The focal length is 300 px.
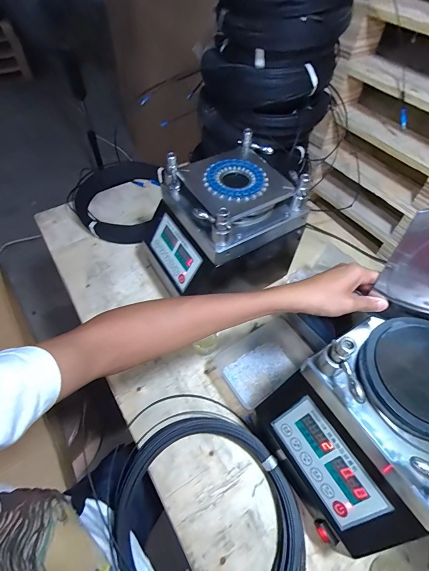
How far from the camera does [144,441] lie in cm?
54.5

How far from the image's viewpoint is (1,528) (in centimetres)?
22.1

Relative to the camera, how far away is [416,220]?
35.0 centimetres

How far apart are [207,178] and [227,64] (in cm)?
34.9

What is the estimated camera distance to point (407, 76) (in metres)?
0.68

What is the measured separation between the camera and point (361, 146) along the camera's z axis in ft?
2.91

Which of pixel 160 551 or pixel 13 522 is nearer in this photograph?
pixel 13 522

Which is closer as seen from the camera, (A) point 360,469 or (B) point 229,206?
(A) point 360,469

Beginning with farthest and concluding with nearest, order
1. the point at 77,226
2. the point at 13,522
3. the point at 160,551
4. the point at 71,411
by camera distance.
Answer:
1. the point at 71,411
2. the point at 77,226
3. the point at 160,551
4. the point at 13,522

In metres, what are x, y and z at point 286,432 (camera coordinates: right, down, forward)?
(0.107, 0.220, 0.447)

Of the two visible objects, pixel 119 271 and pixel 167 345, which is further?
pixel 119 271

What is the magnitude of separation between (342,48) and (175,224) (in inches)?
24.71

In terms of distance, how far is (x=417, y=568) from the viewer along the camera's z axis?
1.441ft

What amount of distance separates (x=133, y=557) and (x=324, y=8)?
1.04 m

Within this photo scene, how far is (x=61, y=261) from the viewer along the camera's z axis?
0.80 metres

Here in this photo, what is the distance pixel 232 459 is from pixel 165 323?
0.33 m

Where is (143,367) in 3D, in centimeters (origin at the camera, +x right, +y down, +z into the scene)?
(-14.8, 17.1, 62.6)

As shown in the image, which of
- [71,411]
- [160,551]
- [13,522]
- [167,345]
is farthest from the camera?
[71,411]

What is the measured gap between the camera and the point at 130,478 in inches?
19.92

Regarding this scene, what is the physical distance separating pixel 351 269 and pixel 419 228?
0.286 ft

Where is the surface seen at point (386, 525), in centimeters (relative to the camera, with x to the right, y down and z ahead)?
(20.8, 29.1, 36.3)

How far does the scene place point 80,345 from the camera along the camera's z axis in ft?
1.08

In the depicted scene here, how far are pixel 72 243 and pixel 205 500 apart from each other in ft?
2.24
